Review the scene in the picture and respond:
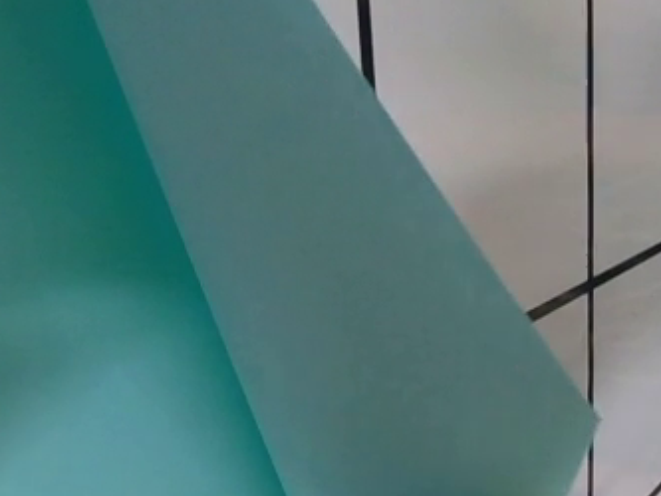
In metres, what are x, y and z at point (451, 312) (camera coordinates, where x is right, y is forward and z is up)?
(0.014, 0.092, -0.008)

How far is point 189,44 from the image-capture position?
89 millimetres

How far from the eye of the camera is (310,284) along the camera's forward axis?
0.09 metres

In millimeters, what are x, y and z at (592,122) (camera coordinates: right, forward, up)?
(79, 234, 38)

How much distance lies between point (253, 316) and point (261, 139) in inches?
0.87

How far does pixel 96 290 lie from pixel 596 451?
0.20 metres

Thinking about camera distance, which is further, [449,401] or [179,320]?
[179,320]

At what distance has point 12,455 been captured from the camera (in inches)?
4.39

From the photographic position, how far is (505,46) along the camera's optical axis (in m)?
0.20

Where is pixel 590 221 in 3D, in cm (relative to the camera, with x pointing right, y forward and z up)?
(8.0, 23.9, 0.8)

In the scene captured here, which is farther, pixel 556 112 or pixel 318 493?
pixel 556 112

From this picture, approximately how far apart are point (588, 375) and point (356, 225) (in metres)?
0.18

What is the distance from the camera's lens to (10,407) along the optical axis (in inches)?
4.35

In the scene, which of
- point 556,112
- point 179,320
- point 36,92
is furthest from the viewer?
point 556,112

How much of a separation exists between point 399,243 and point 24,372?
5.9cm

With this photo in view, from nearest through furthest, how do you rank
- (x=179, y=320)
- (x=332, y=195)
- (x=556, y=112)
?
(x=332, y=195)
(x=179, y=320)
(x=556, y=112)

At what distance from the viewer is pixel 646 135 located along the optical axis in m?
0.26

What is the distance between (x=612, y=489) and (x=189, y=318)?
200mm

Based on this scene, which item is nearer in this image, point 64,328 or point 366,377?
point 366,377

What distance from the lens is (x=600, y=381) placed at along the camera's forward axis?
0.26 meters

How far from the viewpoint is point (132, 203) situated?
0.400 ft

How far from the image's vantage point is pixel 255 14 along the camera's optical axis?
8.6cm
